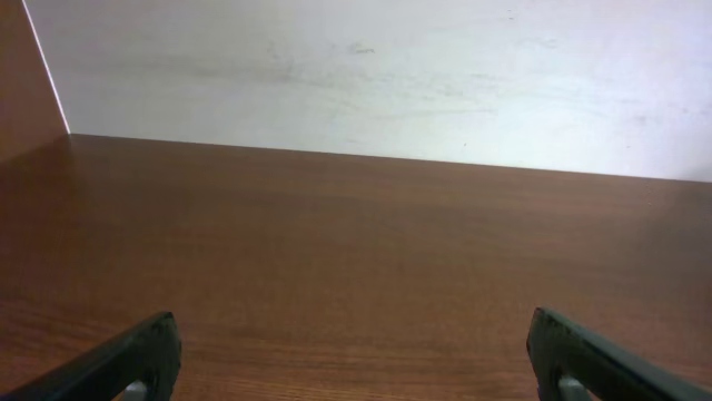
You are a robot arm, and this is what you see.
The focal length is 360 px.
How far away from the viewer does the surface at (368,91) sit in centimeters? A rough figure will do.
56

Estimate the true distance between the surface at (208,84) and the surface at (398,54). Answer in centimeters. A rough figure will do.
31

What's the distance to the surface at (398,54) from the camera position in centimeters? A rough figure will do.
53

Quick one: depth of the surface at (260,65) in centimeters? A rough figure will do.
56

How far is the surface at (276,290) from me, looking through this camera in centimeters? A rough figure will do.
34

